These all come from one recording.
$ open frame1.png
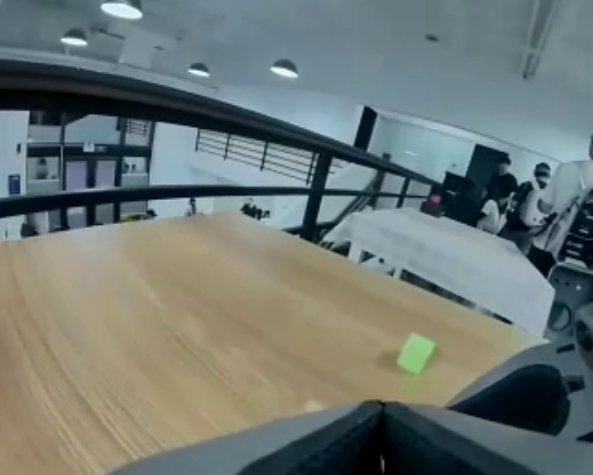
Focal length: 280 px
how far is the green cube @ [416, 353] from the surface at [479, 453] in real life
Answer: About 0.24 meters.
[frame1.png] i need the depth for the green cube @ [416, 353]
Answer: About 0.26 meters.
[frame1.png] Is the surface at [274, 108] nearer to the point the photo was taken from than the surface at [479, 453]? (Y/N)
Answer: N.
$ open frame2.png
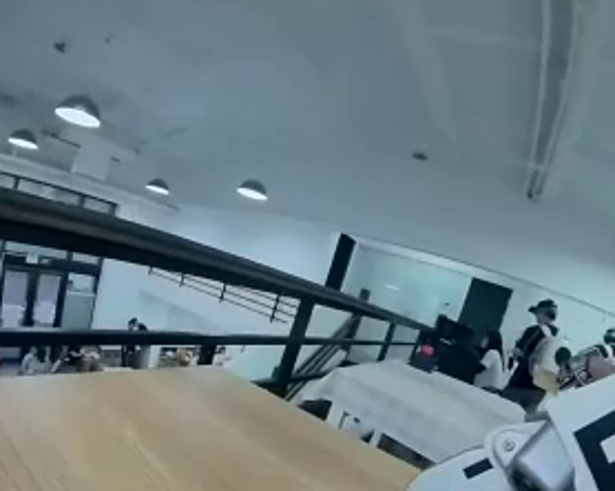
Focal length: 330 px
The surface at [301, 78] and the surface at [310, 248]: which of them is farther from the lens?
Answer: The surface at [310, 248].
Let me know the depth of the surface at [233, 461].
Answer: About 0.35 meters.
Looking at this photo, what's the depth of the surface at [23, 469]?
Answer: About 0.20 meters.
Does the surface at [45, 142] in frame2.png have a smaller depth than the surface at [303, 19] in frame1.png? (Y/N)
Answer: N.
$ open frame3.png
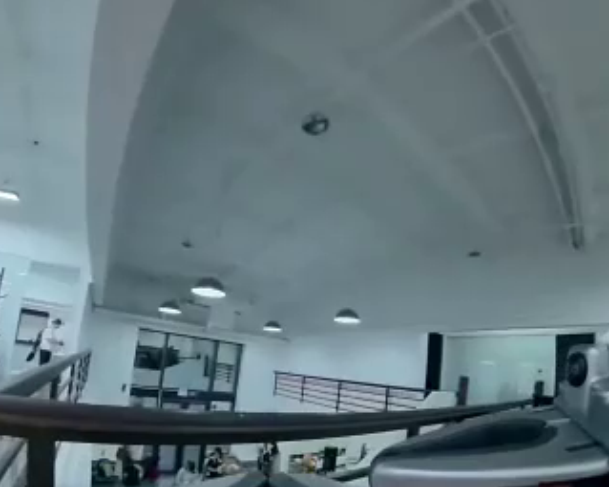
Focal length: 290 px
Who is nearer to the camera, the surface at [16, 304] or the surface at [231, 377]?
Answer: The surface at [16, 304].
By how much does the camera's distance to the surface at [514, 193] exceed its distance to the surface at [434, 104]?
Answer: About 0.85 meters.
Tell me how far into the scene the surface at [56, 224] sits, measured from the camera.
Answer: About 3.76 meters.
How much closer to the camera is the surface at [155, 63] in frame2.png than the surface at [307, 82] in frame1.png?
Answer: 1.55 meters.
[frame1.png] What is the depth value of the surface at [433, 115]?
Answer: About 4.48 meters.
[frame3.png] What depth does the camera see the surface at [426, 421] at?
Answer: About 1.18 meters.
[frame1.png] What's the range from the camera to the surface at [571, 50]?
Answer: About 2.20 meters.
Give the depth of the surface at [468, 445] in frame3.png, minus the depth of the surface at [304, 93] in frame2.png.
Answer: -4.14 meters.
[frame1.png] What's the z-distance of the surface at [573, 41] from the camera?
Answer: About 2.04 meters.
